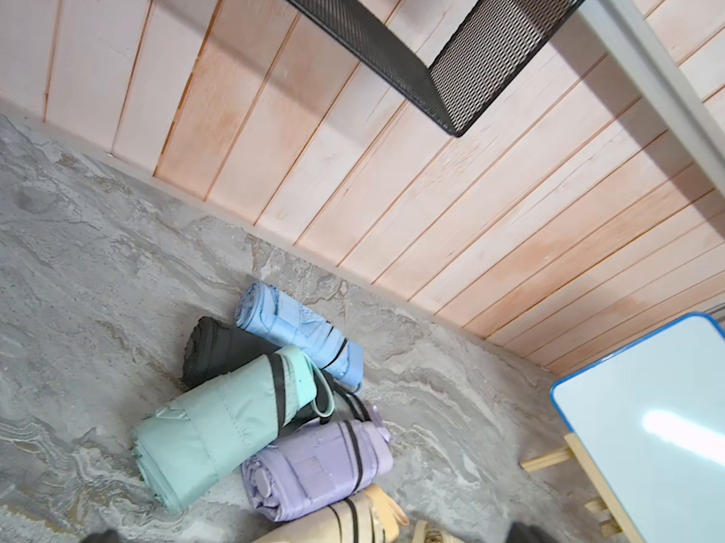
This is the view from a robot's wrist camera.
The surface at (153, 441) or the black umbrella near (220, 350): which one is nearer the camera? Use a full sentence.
For the surface at (153, 441) versus the black umbrella near (220, 350), closer to the camera is the surface at (153, 441).
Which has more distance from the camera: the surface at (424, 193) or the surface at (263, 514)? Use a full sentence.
Out of the surface at (263, 514) and the surface at (424, 193), the one further from the camera is the surface at (424, 193).
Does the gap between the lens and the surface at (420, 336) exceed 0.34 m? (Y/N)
Y
